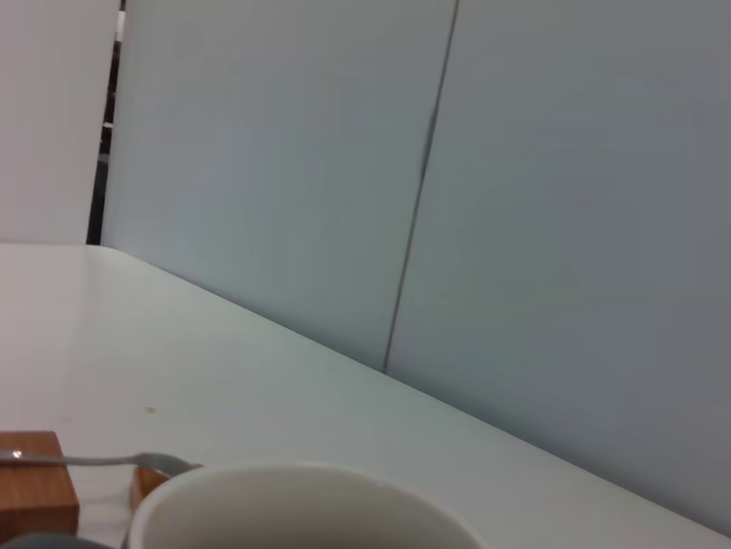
(1) Give me the depth of the cup near 303,517.
Solution: around 188 mm
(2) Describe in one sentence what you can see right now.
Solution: I see a white surface beside pale grey-white panels, with the rim of a white, round, cup-like object at the bottom and some brown wooden pieces and a thin grey metal-looking item at the lower left.
(3) What distance is there between the cup near 303,517 and the block near 27,493?
Solution: around 127 mm
(4) In this picture, how far from the camera is the point near 97,461?
Solution: around 361 mm
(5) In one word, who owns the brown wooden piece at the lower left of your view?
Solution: Unknown
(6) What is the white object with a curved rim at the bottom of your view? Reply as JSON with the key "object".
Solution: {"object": "cup"}
